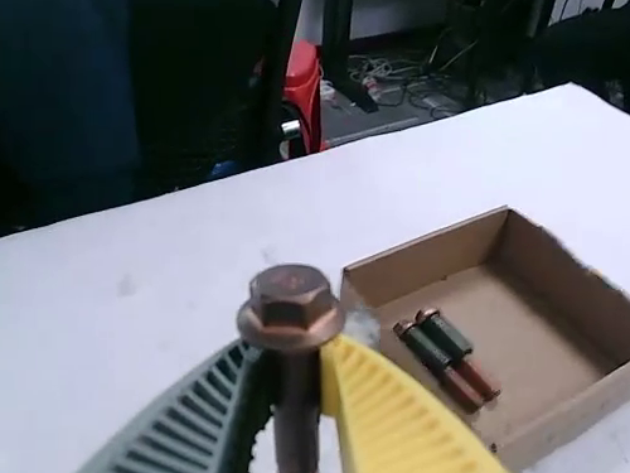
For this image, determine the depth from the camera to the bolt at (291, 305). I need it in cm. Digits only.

10.8

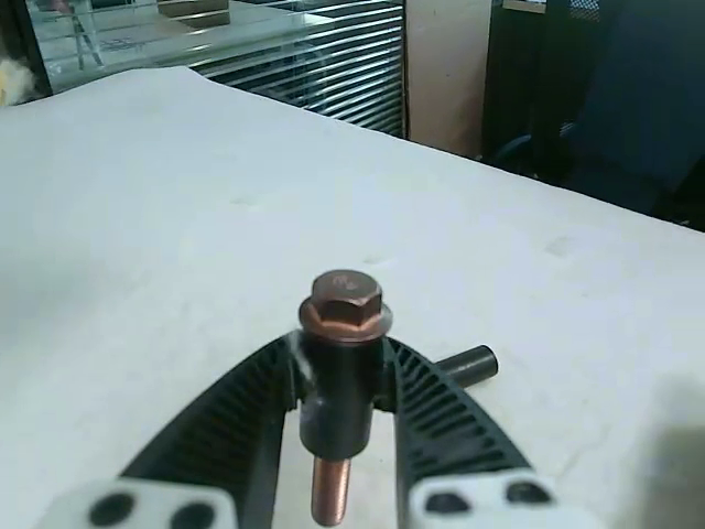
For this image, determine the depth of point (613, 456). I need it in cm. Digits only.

22.9

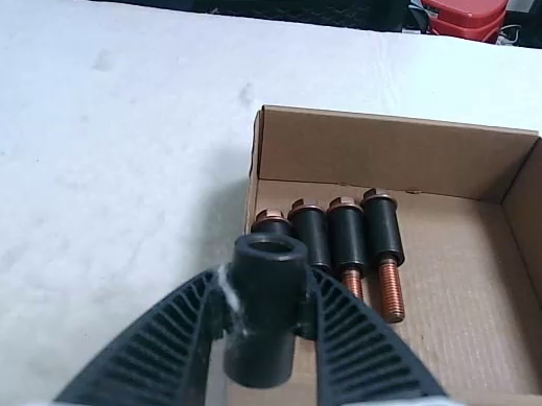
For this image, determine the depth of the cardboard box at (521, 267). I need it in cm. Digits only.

24.1

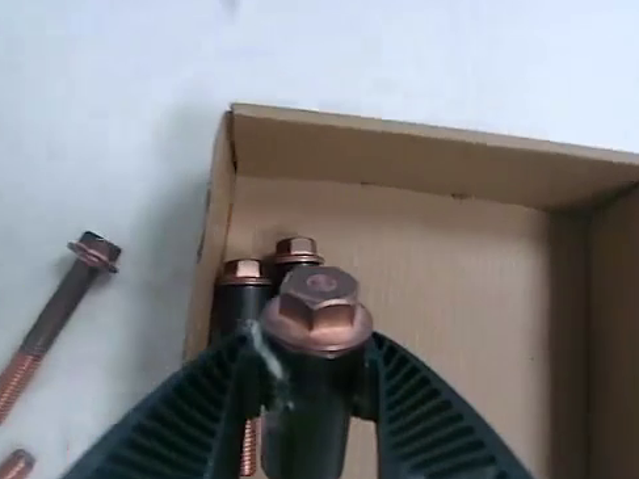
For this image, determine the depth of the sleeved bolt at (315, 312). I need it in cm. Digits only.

11.3

